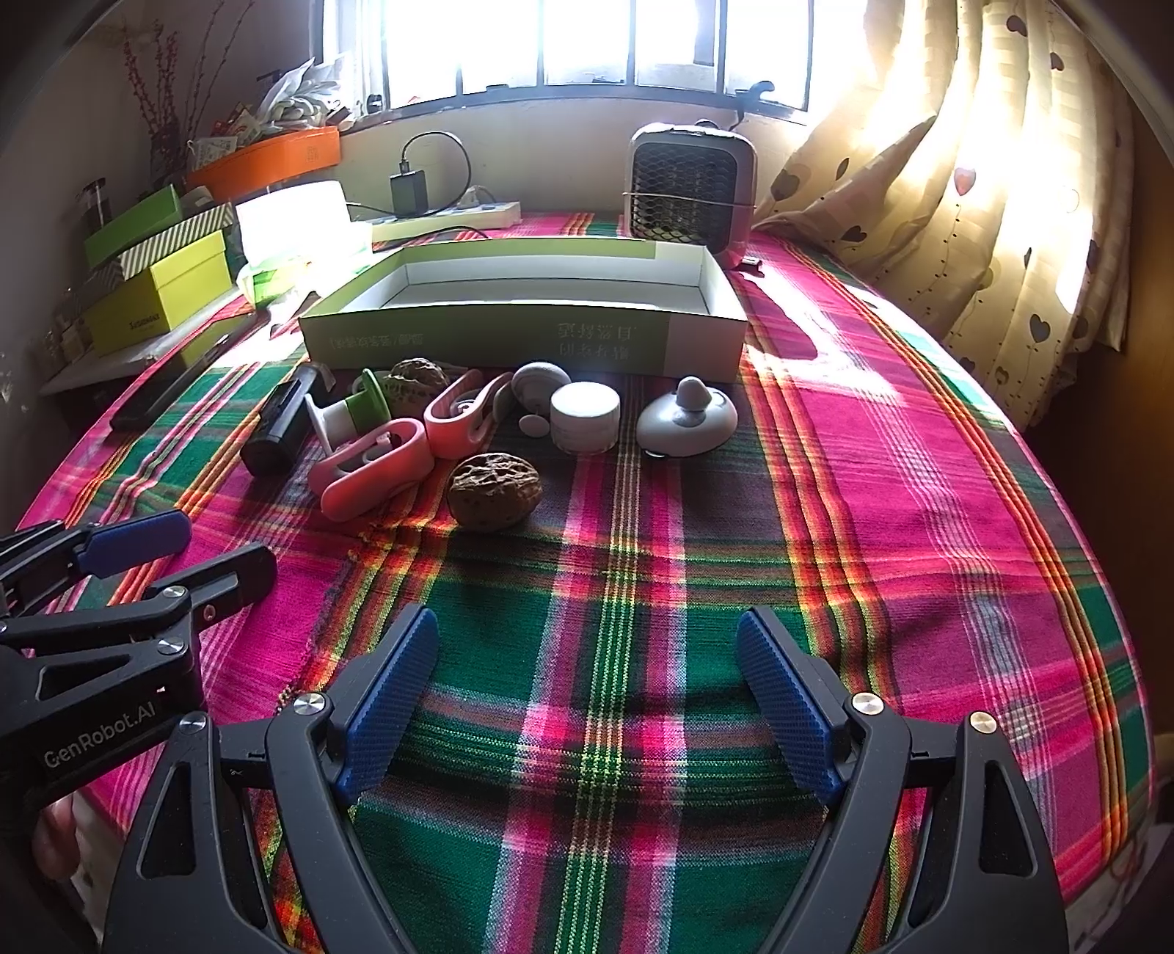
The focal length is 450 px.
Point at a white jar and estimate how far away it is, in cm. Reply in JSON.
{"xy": [585, 409], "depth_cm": 16.5}
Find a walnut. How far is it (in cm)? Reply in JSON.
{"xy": [495, 492], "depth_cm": 13.0}
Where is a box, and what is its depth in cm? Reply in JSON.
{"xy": [467, 306], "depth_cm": 19.6}
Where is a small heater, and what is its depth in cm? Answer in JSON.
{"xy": [690, 177], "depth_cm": 30.4}
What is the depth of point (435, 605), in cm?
12.6
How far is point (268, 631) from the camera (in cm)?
11.5
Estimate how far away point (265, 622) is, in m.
0.12
